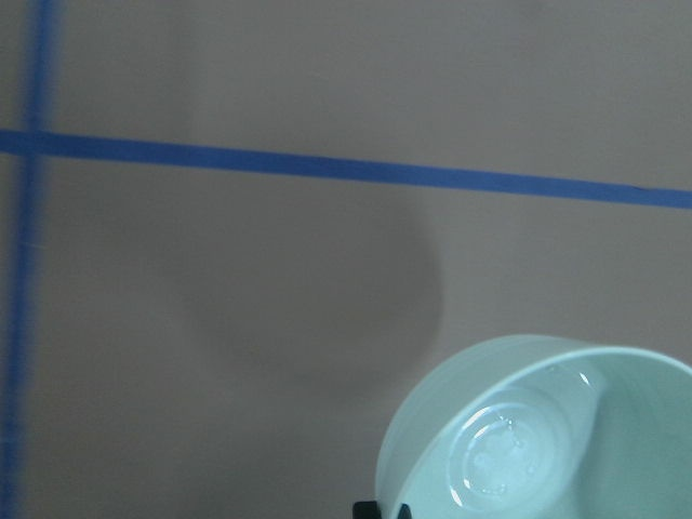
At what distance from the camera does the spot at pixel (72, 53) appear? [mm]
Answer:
around 218 mm
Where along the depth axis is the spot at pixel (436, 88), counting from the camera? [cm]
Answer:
around 24.9 cm
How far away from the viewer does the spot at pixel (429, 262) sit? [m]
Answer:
around 0.262 m
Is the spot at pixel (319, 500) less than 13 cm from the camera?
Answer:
no
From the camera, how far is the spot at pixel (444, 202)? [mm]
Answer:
around 259 mm
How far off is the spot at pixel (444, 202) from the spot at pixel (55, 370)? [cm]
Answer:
around 20.7 cm
